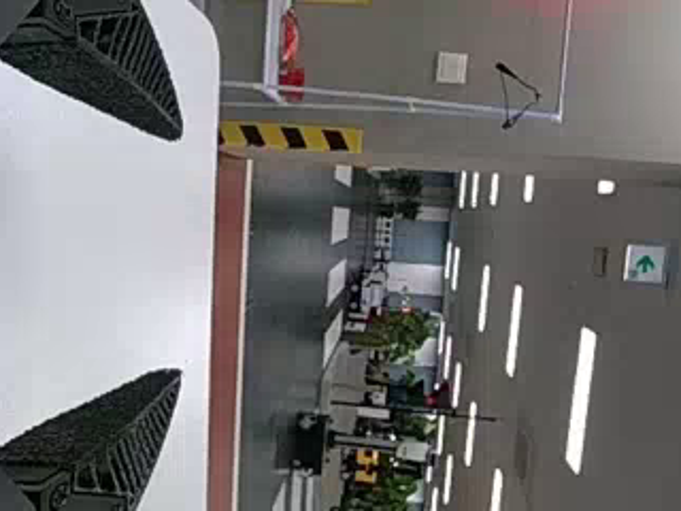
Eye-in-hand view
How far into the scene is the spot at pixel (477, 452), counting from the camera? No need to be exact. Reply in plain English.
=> In camera coordinates, the spot at pixel (477, 452) has a depth of 791 centimetres.
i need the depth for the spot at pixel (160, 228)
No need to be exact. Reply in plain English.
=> The distance between the lens and the spot at pixel (160, 228) is 40 centimetres.
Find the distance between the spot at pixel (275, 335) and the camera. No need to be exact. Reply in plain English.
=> From where the picture was taken, the spot at pixel (275, 335) is about 405 centimetres away.
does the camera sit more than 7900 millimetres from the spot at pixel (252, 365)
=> nope
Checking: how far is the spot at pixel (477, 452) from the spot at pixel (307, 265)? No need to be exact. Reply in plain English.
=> A straight line from the spot at pixel (477, 452) to the spot at pixel (307, 265) would be 512 centimetres long.
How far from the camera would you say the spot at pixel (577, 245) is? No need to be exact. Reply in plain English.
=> The z-distance from the camera to the spot at pixel (577, 245) is 424 centimetres.
